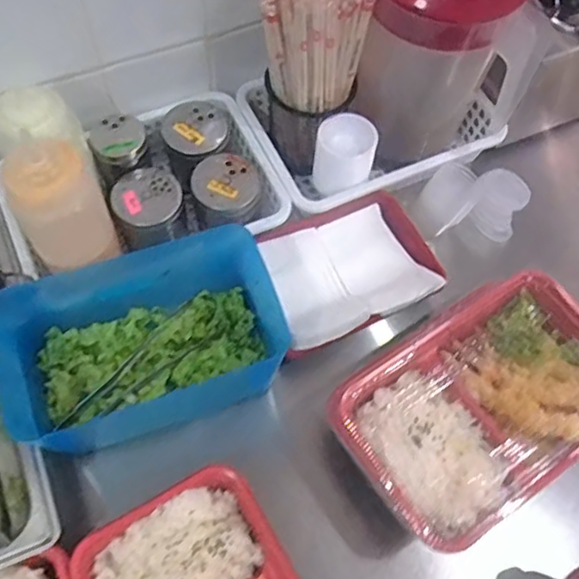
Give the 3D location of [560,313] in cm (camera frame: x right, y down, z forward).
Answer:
(22.3, 2.0, 51.5)

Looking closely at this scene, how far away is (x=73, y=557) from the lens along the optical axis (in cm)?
46.4

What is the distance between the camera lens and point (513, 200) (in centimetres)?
63.7

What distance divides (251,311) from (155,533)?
20.4 cm

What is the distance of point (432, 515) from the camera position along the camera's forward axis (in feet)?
1.46

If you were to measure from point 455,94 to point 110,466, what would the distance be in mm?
499

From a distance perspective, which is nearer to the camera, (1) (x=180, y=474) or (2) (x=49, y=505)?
(2) (x=49, y=505)

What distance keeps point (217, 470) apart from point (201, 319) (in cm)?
14.7

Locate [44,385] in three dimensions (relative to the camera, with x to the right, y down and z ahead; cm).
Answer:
(-21.0, 8.2, 54.1)

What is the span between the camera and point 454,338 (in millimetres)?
534

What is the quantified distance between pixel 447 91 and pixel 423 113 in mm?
32

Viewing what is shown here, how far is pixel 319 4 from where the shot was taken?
487 millimetres

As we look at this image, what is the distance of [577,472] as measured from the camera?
0.56 metres

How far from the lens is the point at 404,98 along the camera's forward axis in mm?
626

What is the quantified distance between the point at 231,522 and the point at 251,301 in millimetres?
192

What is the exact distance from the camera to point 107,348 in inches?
21.84

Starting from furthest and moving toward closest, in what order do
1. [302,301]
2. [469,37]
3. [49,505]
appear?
1. [302,301]
2. [469,37]
3. [49,505]

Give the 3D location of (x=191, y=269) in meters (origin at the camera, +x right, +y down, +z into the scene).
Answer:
(-0.087, -0.018, 0.555)

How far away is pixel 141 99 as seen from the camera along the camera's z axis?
634mm

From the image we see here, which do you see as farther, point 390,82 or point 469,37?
point 390,82

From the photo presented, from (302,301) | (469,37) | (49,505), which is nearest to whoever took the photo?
(49,505)

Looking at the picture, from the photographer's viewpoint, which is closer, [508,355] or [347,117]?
[508,355]

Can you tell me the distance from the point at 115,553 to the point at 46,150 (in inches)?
11.92
